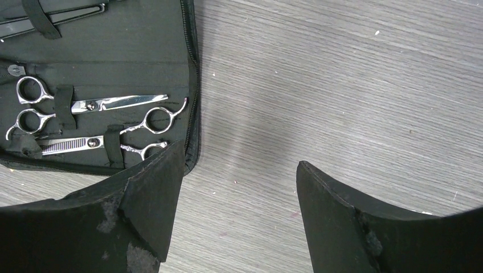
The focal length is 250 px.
With respect to the TCP, which is closer, the slim silver blade near (101, 104) or the elastic strap near (43, 25)?
=> The slim silver blade.
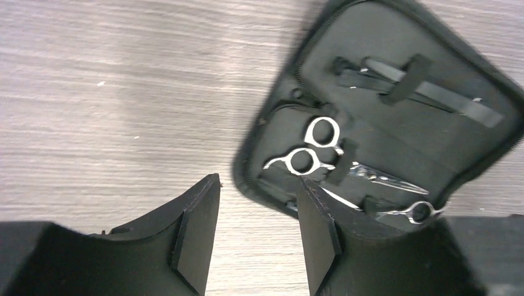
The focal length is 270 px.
With respect to the TCP, which is closer, the silver scissors near (408, 212) or the case?
=> The case.
